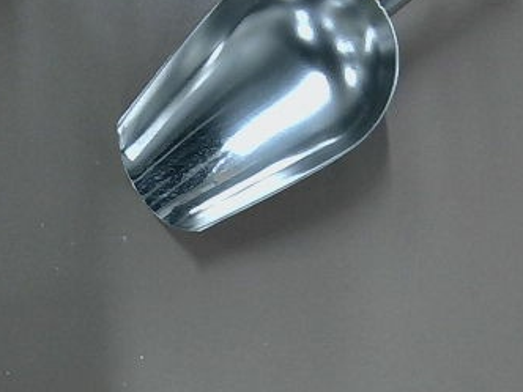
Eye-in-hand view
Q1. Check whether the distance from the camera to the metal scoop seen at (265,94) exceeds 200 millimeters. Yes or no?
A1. Yes.

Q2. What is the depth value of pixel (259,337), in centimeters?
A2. About 37.4 centimeters.

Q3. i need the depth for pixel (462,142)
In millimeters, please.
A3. Approximately 394 millimeters.

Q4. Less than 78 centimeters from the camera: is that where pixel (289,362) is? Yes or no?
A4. Yes.

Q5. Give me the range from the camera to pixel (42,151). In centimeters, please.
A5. The camera is 38.4 centimeters from pixel (42,151).

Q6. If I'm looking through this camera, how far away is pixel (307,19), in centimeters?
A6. The depth is 36.2 centimeters.

